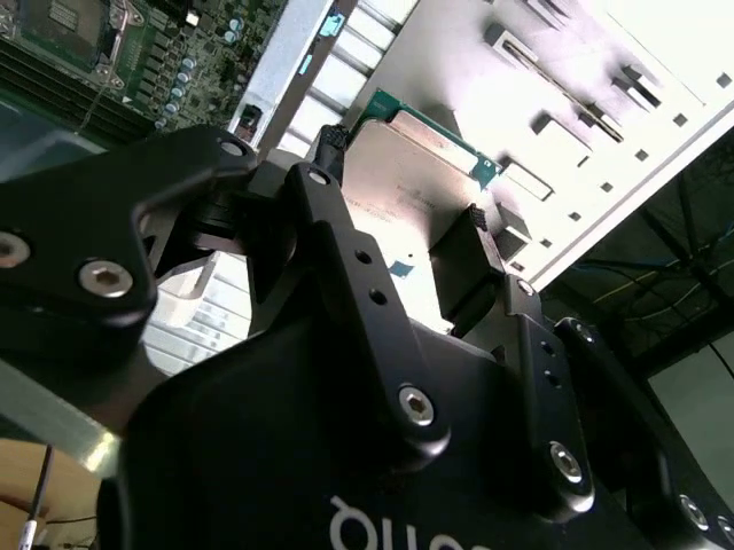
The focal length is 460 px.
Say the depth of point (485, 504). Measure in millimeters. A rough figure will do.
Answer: 70 millimetres
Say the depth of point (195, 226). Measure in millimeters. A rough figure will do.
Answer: 103 millimetres
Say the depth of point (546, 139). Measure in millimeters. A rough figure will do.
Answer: 393 millimetres
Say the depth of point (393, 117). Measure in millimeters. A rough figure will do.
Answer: 132 millimetres
